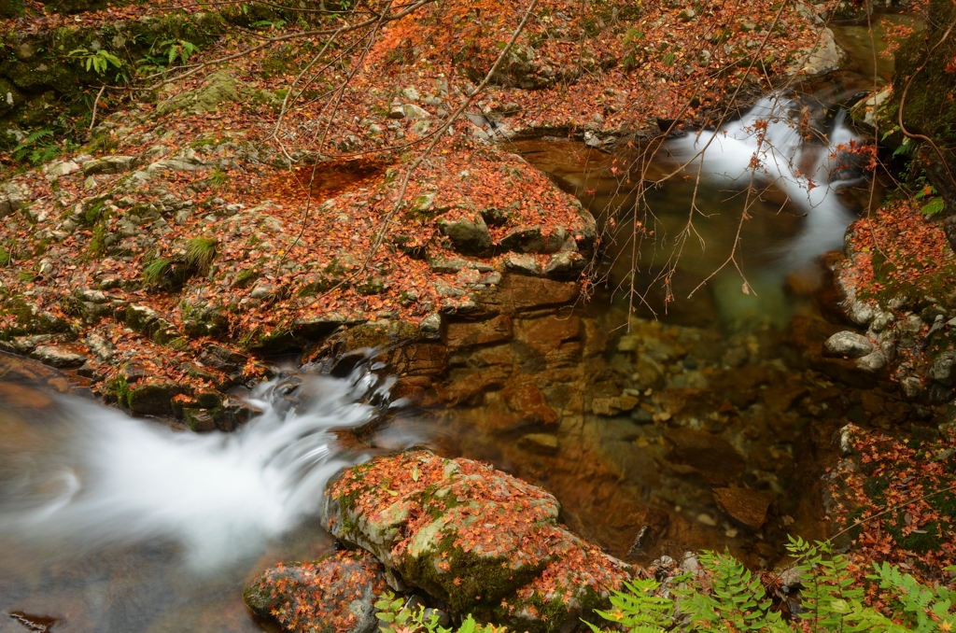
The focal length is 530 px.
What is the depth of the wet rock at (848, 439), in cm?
621.9
